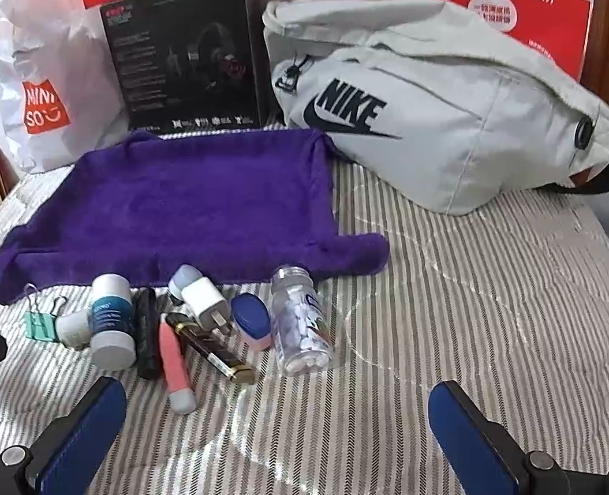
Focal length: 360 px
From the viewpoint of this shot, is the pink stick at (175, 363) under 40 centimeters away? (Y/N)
Y
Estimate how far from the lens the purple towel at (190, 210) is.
The picture puts the purple towel at (190, 210) at a depth of 36.0 centimeters.
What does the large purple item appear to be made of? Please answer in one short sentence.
It appears to be made of soft, plush fabric.
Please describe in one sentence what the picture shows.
The picture shows a row of small items, including bottles, a white charger plug and a pink stick-like object, on a striped cloth in front of a purple towel, with a pale Nike bag, a dark box and a white plastic bag behind them and two gripper fingers in the foreground.
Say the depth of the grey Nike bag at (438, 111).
The distance between the lens and the grey Nike bag at (438, 111) is 28.8 centimeters.
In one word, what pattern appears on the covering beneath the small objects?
Stripes
